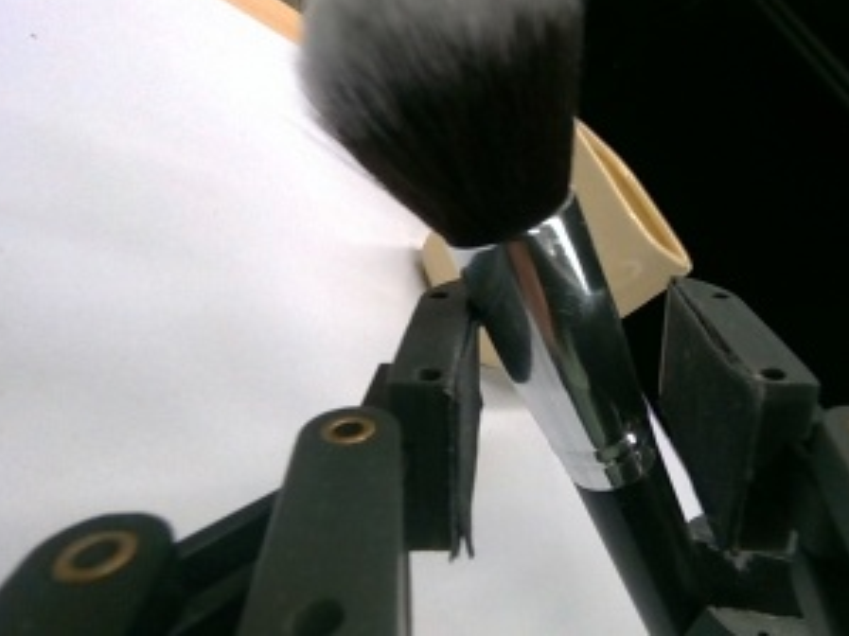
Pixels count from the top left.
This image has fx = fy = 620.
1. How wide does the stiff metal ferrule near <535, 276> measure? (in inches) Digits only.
0.7
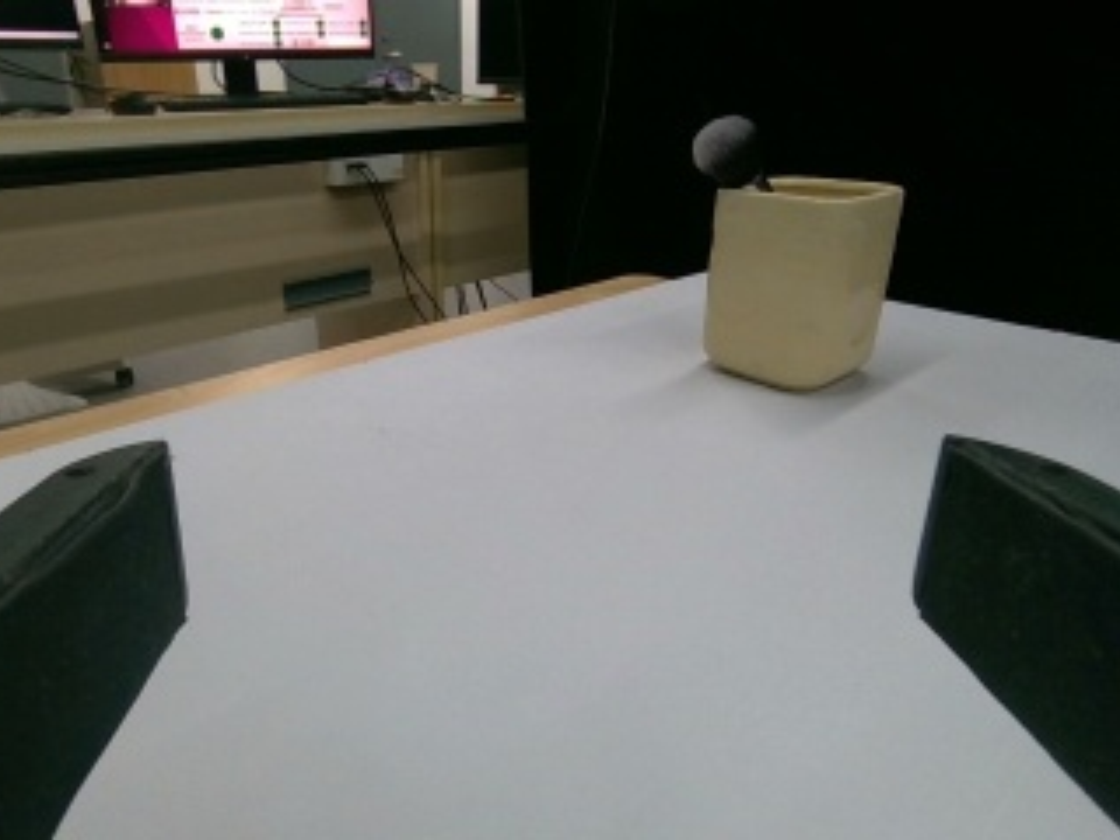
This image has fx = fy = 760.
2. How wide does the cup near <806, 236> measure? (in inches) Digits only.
3.7
